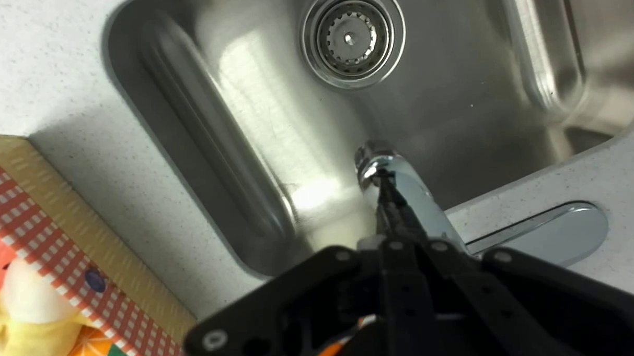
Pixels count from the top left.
How much distance separates the camera from the tap nozzle at [418, 197]?
Answer: 0.194 m
Which lies at a shorter distance from the camera: the sink at [457, 96] or the checked box at [92, 237]?
Answer: the checked box
Which one's nearer, the point at [231, 48] or the base plate at [556, 232]?
Answer: the base plate at [556, 232]
For this image, determine the depth of the point at [630, 280].
Answer: 0.371 m
Measure the tap nozzle at [418, 197] to the sink at [457, 96], straight line.
Answer: 0.305 m
I'd like the distance from the camera to the point at [354, 135].
Answer: 0.473 m
Estimate the distance between the camera and the point at [18, 72].
Answer: 0.288 m
Looking at this photo, what's the depth of the point at [479, 277]?
Answer: 0.101 m
